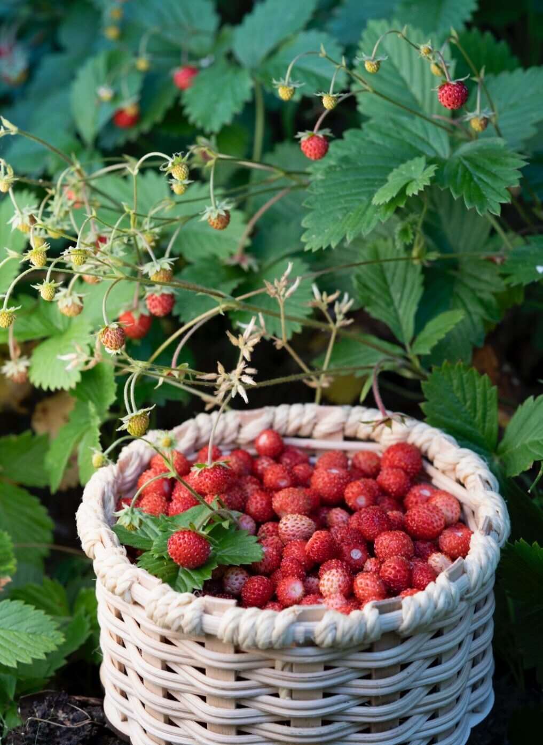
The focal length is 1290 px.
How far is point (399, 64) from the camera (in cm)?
58.2
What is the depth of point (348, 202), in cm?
50.8
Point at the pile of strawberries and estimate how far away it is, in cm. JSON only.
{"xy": [314, 521], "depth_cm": 48.2}
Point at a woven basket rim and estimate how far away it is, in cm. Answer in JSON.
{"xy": [300, 618], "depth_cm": 41.2}
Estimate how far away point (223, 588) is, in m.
0.45
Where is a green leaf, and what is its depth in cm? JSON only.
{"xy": [361, 177], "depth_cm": 51.6}
